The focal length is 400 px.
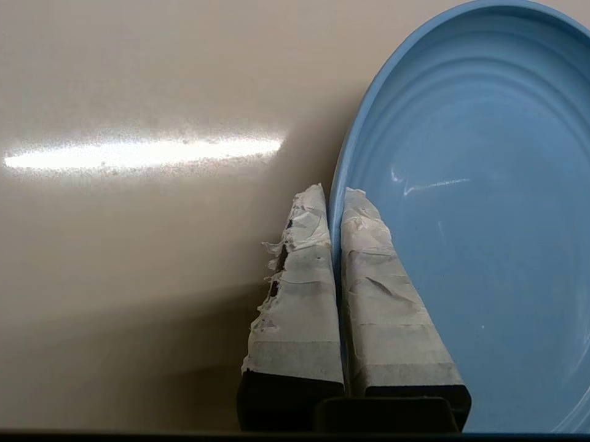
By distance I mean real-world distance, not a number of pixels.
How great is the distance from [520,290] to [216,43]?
0.173 m

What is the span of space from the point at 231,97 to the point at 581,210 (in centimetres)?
17.5

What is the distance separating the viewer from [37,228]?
5.52 inches

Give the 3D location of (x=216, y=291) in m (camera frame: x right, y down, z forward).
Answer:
(-0.032, 0.028, 0.161)

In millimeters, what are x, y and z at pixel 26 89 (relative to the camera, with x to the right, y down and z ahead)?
(-96, -47, 142)

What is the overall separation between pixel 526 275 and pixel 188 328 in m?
0.152

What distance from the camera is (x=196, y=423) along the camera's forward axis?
15.6 centimetres

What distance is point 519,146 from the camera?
18.0cm

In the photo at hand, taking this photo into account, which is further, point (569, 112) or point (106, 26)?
point (569, 112)

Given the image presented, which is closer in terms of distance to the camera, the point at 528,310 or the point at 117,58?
the point at 117,58

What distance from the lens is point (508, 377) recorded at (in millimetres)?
172

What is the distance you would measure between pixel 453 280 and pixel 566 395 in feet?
0.258

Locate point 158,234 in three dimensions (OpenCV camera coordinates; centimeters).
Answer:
(-5.3, 0.5, 15.4)

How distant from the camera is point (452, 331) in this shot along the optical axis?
0.166 metres

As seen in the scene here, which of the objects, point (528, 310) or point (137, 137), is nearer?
point (137, 137)

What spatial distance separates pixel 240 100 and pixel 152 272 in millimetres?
79

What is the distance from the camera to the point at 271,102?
173mm

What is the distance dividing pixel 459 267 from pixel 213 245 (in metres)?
0.105

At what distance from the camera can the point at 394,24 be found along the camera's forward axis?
0.198 meters

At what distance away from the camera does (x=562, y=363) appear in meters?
0.182

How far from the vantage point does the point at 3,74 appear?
0.458 ft
